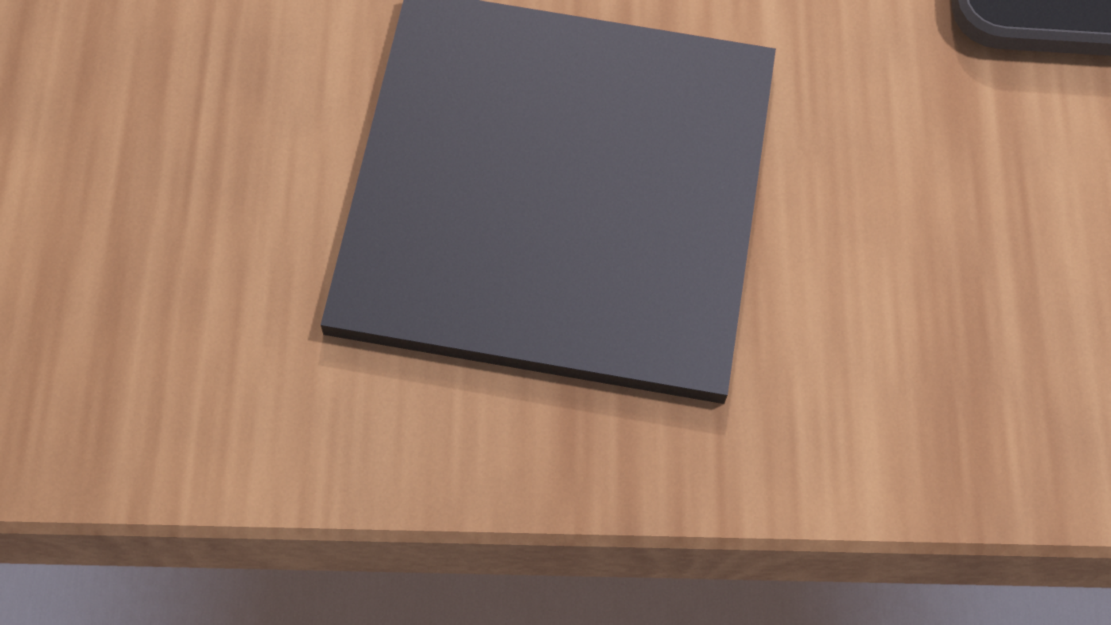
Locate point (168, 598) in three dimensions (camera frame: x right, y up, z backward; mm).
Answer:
(-287, -212, -1193)

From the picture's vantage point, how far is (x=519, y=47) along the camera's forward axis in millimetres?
374

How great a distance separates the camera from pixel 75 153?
0.365 meters

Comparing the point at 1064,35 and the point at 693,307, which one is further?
the point at 1064,35

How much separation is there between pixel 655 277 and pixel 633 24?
6.9 cm

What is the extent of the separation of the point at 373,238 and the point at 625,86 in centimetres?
6.9

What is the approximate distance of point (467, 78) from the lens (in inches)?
14.57

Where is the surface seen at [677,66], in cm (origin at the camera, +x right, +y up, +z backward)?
(2.8, 5.7, -37.3)

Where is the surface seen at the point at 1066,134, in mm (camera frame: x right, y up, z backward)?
(119, 42, -375)

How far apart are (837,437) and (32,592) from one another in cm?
97.7

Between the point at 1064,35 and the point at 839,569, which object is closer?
the point at 839,569

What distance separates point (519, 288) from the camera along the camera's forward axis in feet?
1.144

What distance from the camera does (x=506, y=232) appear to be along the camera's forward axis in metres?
0.354

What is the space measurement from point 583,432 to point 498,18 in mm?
103

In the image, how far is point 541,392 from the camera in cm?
34.5

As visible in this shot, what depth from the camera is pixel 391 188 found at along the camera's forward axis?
1.174ft

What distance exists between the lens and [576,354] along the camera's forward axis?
0.343 metres

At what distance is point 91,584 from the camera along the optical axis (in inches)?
47.08

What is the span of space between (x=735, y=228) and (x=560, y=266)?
0.040 m
